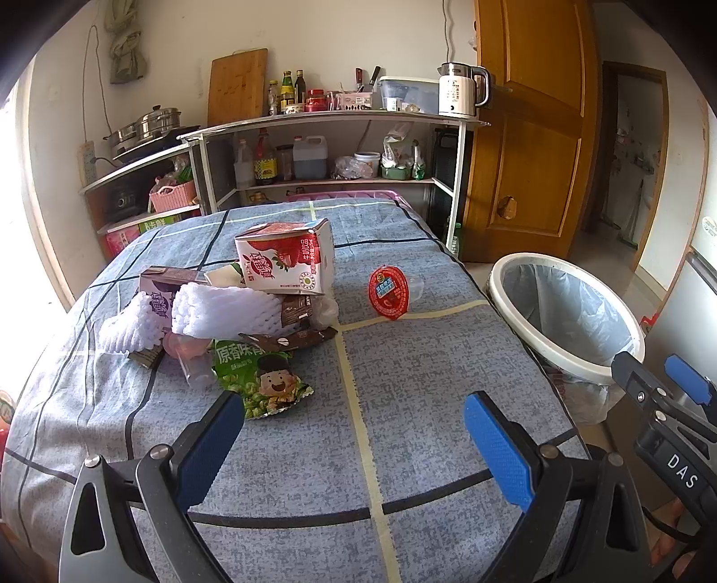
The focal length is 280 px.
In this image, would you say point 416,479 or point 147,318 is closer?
point 416,479

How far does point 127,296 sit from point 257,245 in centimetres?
25.6

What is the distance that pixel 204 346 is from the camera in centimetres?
19.2

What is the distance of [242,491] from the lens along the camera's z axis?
0.127m

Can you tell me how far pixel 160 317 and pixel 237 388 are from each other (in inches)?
3.67

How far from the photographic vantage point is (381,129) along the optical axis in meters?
1.190

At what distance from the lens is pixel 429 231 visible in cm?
41.0

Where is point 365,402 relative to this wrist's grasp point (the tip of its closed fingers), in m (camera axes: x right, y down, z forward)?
(0.007, 0.025, 0.051)

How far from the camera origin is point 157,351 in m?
0.201

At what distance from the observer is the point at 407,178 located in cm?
121.5

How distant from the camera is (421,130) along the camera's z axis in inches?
46.15

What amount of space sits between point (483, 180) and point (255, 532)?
54.71 inches

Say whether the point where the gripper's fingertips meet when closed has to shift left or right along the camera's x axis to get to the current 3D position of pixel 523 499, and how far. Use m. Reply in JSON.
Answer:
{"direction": "right", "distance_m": 0.047}

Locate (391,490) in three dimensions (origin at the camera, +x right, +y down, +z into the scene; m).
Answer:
(0.020, 0.100, 0.132)

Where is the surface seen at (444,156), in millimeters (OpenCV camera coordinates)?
(435, -769, 1141)

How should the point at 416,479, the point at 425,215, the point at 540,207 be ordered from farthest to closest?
the point at 425,215 > the point at 540,207 > the point at 416,479

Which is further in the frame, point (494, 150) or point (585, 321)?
point (494, 150)

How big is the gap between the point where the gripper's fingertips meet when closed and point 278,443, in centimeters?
7.0

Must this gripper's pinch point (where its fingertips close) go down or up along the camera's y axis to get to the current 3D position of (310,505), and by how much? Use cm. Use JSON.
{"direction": "down", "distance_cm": 7.1}

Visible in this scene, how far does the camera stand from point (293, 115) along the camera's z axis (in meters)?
0.761

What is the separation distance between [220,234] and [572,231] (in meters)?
1.744

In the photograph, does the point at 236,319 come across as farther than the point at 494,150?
No

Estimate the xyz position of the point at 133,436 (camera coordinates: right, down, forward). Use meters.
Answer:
(-0.161, 0.089, 0.137)

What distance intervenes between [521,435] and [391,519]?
0.092 metres

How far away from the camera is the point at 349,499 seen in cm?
12.8

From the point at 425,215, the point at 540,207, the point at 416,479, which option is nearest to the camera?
the point at 416,479

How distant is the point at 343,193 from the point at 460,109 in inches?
26.35
